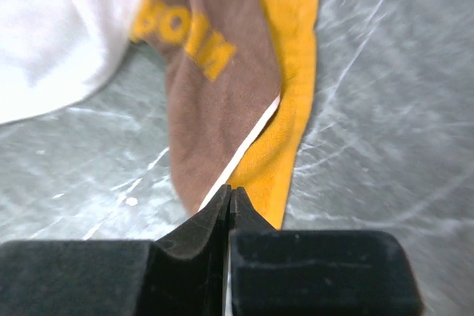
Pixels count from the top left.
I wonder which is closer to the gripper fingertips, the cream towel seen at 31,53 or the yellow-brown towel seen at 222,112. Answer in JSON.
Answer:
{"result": "yellow-brown towel"}
